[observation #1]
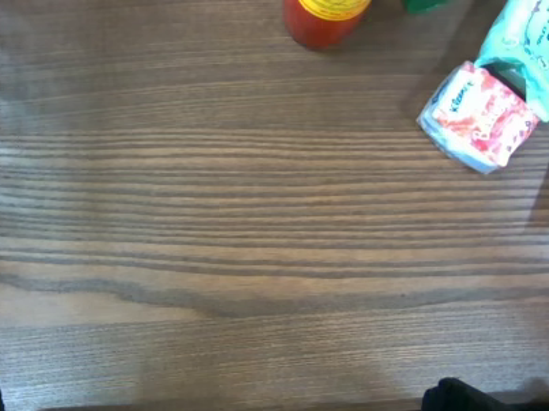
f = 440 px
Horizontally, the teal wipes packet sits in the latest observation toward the right.
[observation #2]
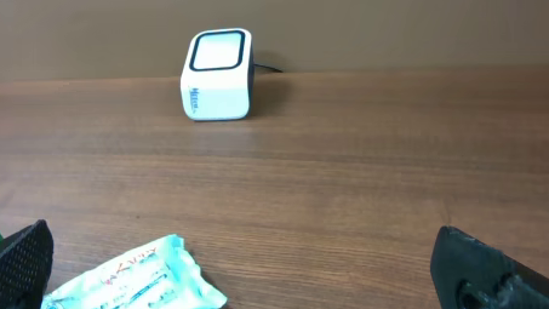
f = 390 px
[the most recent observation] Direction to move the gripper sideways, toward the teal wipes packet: left.
